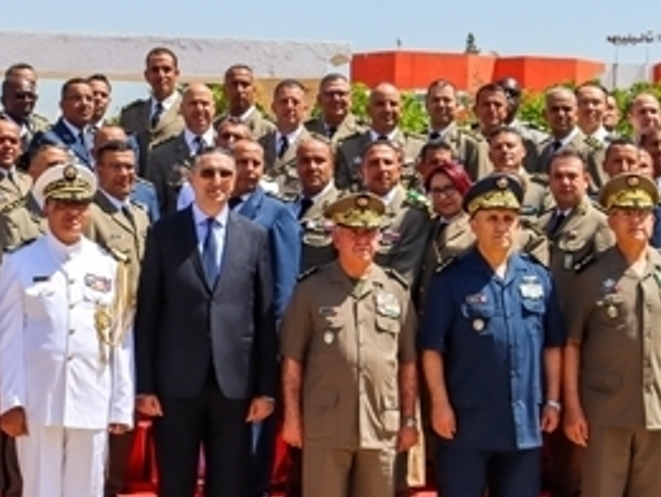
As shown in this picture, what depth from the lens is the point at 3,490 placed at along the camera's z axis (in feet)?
29.2

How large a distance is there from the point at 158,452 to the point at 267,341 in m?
0.70

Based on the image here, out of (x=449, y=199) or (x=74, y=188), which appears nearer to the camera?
(x=74, y=188)

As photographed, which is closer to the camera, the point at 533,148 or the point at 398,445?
the point at 398,445

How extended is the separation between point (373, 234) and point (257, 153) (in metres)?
1.29

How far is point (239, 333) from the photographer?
26.5 ft

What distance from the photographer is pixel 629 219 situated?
8.58m

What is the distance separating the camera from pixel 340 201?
8081mm

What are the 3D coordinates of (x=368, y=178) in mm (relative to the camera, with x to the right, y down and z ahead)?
(186, -345, 9050)

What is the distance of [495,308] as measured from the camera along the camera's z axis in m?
8.27

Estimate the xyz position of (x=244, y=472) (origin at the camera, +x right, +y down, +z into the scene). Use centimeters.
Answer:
(-39, 100, 818)

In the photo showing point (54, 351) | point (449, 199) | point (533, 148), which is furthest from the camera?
point (533, 148)

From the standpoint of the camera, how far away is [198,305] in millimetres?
8007

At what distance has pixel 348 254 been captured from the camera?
8.13 metres

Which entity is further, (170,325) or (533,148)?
(533,148)

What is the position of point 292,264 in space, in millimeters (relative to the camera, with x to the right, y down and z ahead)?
(-180, 78, 8617)

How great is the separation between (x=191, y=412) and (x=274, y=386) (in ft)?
1.36

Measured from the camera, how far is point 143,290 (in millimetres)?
8087

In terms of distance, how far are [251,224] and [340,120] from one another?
3.07 metres

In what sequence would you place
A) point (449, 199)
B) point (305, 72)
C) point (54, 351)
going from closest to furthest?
point (54, 351)
point (449, 199)
point (305, 72)

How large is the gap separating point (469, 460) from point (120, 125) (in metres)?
3.47

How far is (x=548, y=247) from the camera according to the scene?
9159mm

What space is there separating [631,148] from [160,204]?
278 centimetres
